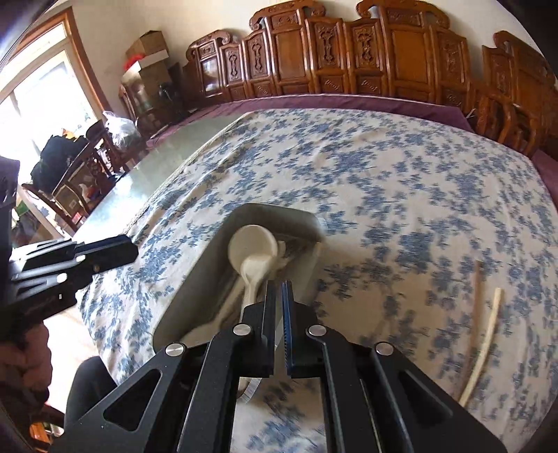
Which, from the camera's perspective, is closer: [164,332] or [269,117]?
[164,332]

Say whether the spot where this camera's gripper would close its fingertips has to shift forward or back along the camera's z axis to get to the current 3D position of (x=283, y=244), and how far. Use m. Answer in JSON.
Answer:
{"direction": "forward", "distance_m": 0.117}

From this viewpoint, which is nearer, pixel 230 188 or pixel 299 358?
pixel 299 358

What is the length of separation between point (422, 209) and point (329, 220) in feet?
0.470

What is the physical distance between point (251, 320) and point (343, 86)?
128.8cm

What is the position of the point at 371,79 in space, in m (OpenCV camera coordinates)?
(0.505, -0.836, 0.846)

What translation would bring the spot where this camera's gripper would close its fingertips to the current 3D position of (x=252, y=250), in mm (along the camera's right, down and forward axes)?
(-30, -20, 110)

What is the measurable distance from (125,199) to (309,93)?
1.137 meters

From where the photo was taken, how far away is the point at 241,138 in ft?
1.759

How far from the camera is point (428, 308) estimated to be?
6.98 inches

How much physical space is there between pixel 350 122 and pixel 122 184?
30.08 inches

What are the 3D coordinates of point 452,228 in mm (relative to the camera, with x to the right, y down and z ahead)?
(240, -9, 224)

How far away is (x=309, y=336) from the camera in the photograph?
77 millimetres

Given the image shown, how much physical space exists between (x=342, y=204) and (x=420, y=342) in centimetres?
21.1

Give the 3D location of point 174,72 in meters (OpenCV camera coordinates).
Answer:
(-0.948, -1.501, 1.379)

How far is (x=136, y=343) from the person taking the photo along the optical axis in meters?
0.227

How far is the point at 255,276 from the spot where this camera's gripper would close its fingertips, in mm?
98

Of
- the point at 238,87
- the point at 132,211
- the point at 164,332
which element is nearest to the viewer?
the point at 164,332

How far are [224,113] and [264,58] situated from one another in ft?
1.567

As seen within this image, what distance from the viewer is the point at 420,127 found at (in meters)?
0.401

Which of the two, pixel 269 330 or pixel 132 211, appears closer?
pixel 269 330

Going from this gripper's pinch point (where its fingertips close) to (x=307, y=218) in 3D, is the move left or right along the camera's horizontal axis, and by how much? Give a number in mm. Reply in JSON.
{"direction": "right", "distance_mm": 31}

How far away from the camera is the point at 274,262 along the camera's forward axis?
0.773 ft

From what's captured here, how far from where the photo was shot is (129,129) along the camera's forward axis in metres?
1.344

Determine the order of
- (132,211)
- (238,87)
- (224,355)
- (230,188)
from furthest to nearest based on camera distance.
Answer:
1. (238,87)
2. (132,211)
3. (230,188)
4. (224,355)

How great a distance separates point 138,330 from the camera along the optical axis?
0.240m

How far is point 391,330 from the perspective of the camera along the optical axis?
17.8cm
